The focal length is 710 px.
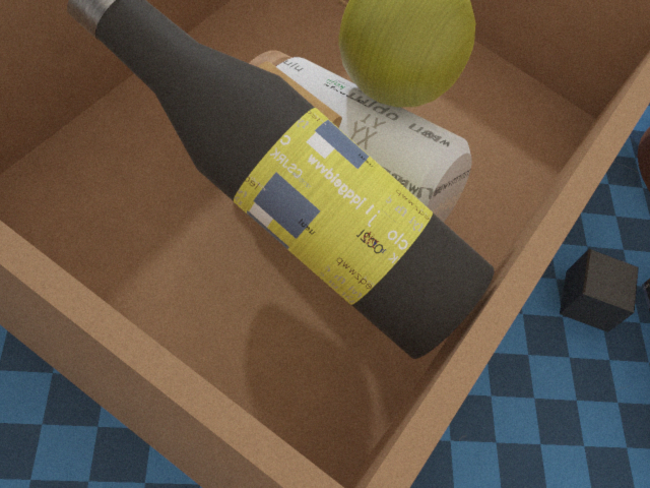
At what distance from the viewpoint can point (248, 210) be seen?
0.333m

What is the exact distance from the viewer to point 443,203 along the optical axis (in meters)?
0.406

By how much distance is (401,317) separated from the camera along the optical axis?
12.65 inches

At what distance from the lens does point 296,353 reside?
40.7 centimetres

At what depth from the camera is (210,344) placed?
40.2 cm

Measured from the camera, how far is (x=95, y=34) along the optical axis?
1.100 feet

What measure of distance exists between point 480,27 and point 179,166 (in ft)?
0.857

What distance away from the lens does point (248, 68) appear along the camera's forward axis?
327 mm

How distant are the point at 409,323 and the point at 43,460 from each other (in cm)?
19.9

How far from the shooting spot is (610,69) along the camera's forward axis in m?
0.502

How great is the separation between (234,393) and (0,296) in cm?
12.9

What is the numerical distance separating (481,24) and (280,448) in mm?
397

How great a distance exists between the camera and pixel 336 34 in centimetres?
53.6

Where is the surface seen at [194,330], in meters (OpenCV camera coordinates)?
(-0.074, 0.049, 0.404)

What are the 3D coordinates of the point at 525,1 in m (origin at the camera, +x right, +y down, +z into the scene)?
(0.145, -0.176, 0.507)

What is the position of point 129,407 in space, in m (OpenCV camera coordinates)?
(-0.090, 0.075, 0.331)
